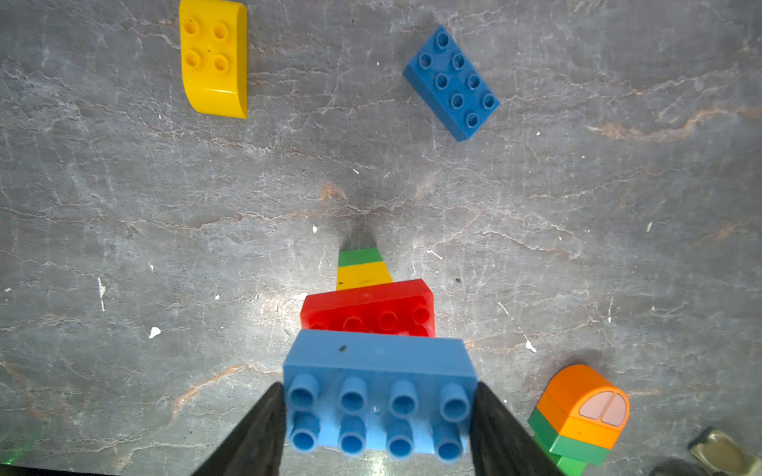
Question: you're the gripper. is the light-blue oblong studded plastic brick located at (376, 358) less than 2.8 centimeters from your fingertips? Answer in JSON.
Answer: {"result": true}

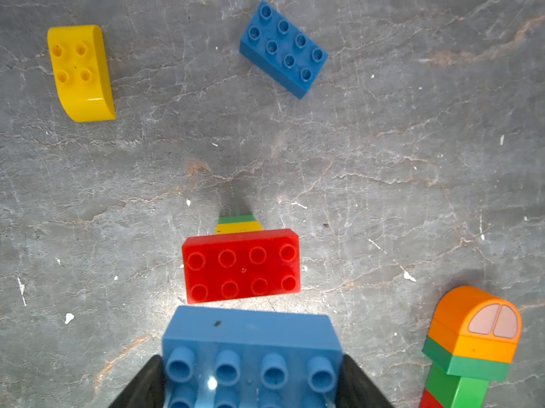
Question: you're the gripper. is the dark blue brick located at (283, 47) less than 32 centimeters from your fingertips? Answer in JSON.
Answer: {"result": true}

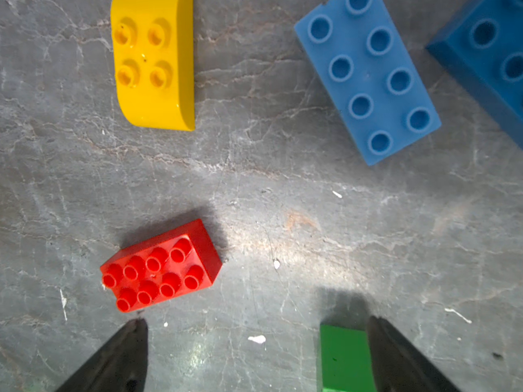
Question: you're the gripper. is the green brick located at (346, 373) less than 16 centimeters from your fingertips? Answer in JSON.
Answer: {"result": true}

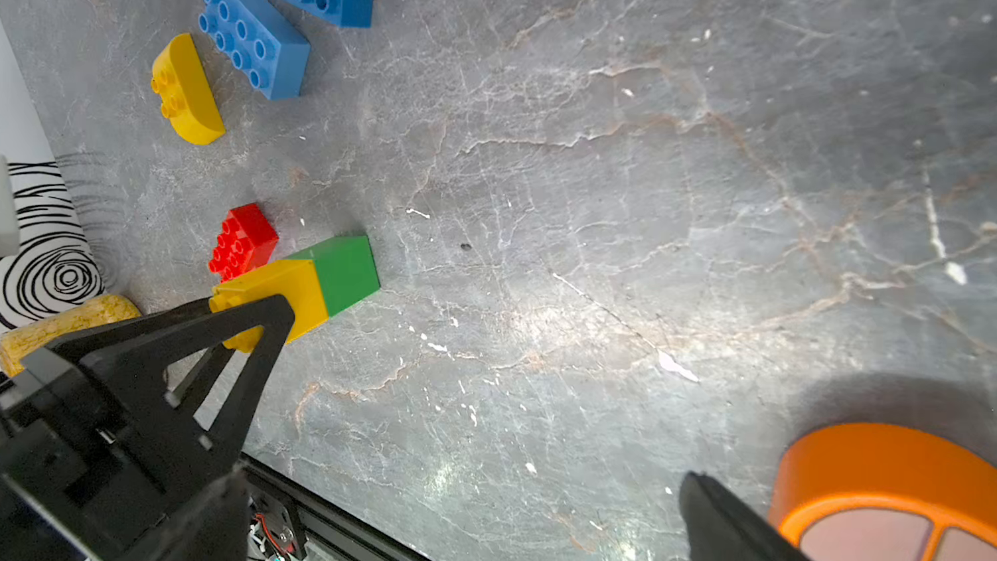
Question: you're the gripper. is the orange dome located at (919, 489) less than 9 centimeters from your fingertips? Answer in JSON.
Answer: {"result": false}

